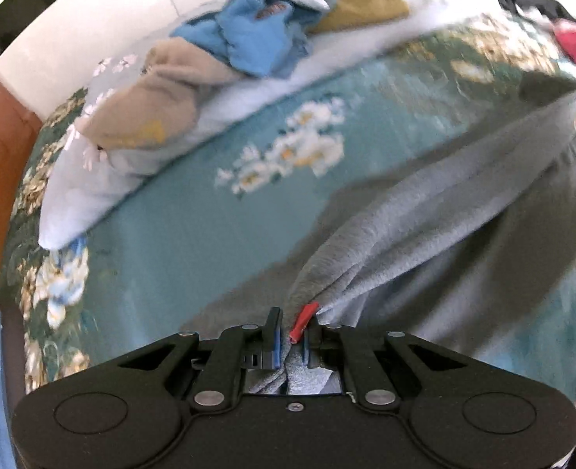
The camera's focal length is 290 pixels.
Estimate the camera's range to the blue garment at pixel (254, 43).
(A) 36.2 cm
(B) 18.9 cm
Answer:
A
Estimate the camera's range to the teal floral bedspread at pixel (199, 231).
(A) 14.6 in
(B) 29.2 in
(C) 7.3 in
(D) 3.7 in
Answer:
A
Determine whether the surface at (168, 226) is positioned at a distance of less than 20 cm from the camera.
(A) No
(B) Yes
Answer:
A
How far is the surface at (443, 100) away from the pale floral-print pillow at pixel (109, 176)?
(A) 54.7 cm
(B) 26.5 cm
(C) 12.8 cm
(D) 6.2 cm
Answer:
A
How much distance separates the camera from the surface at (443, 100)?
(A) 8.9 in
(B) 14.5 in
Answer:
B
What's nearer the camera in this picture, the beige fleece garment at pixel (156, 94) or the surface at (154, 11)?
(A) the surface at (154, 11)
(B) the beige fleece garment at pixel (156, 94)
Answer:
B
